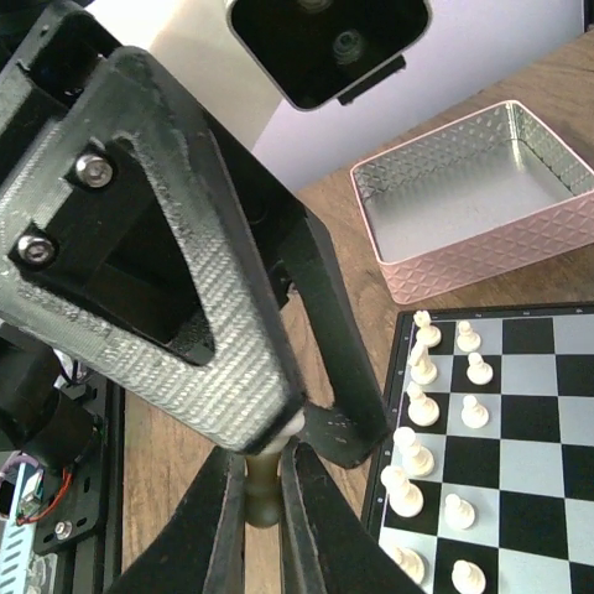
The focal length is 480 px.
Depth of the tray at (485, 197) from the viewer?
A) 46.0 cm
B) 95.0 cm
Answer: A
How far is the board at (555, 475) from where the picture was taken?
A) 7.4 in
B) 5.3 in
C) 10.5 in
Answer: C
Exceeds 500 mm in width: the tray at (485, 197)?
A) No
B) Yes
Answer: A
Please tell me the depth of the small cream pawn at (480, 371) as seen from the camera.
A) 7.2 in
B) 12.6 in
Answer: B
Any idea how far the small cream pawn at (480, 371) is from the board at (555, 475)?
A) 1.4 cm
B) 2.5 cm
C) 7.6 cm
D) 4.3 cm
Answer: C
